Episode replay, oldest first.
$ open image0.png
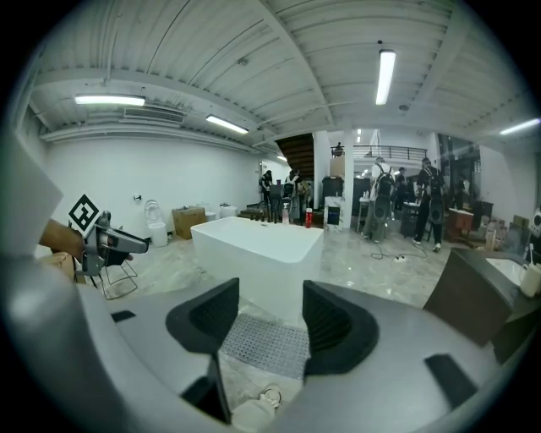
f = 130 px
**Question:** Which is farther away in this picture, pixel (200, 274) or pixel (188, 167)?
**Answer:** pixel (188, 167)

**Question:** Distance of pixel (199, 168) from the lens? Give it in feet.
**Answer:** ~10.5 feet

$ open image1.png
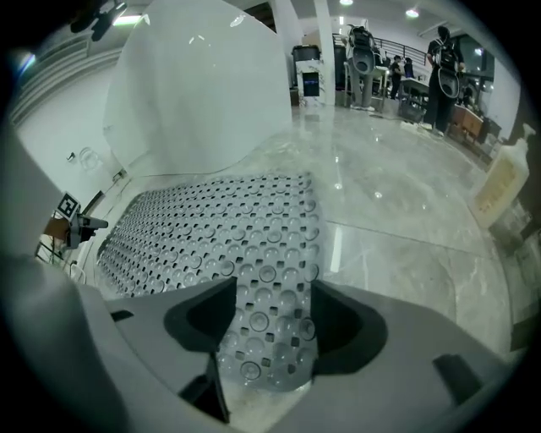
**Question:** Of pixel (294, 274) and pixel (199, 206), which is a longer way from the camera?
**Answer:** pixel (199, 206)

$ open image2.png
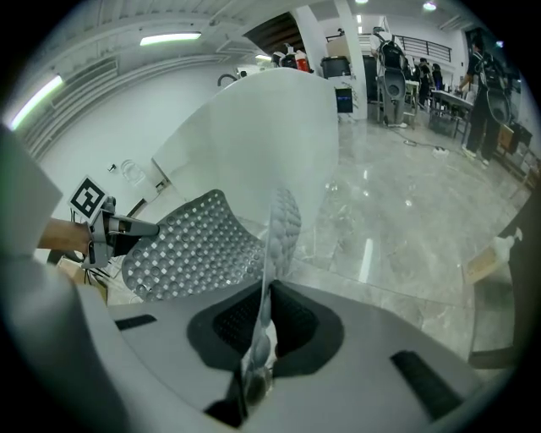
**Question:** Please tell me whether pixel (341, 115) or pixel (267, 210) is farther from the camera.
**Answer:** pixel (341, 115)

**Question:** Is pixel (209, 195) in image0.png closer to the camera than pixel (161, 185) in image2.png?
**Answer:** no

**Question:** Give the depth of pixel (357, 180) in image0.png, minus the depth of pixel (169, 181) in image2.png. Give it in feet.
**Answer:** 1.9 feet

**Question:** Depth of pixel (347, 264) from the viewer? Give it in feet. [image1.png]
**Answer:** ~0.5 feet

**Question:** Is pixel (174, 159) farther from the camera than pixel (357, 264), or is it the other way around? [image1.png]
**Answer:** pixel (174, 159)

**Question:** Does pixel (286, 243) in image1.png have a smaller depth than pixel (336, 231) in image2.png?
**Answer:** yes

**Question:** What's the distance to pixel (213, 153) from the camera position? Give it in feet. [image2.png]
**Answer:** ~1.4 feet

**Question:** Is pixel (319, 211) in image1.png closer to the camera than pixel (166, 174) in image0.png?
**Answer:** yes

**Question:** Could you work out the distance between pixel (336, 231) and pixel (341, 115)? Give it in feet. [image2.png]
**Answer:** ~7.9 feet

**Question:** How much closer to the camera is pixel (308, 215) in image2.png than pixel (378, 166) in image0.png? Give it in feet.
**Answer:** 4.6 feet

